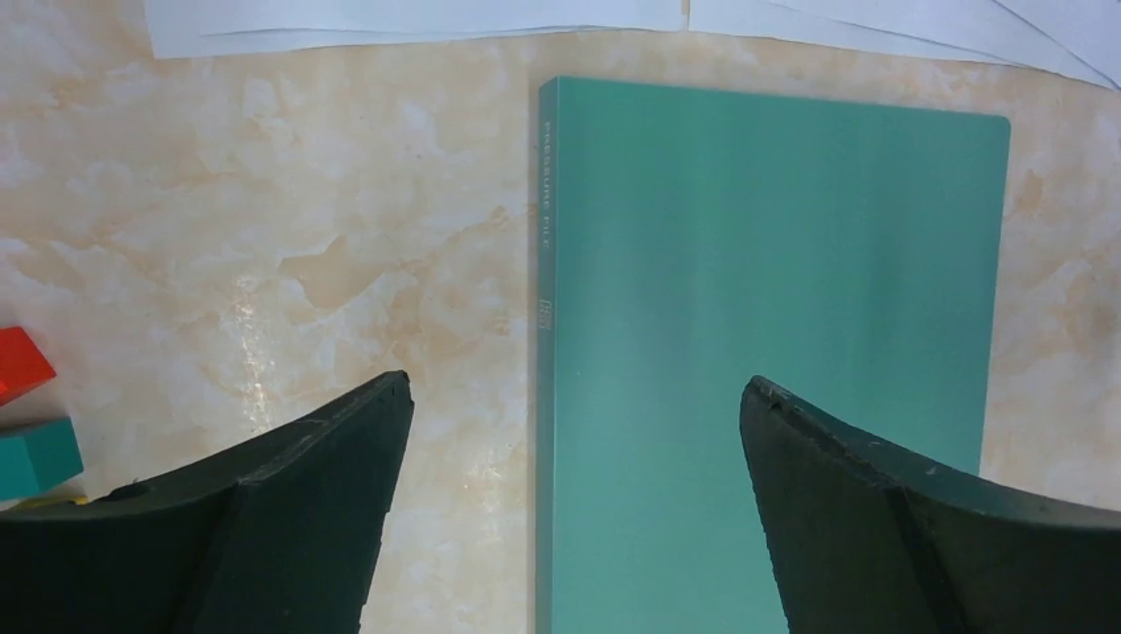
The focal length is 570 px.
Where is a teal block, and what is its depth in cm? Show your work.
Location: (40, 458)
Opposite edges: (29, 427), (43, 491)
Size in the image = sqrt((43 - 29)^2 + (491 - 427)^2) = 66 px
Actual size: about 2.6 cm
Distance from the camera = focal length * actual size / size in the image = 570 * 2.6 / 66 = 22.5 cm
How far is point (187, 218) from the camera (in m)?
0.24
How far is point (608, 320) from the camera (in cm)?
26.4
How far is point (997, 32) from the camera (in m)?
0.28
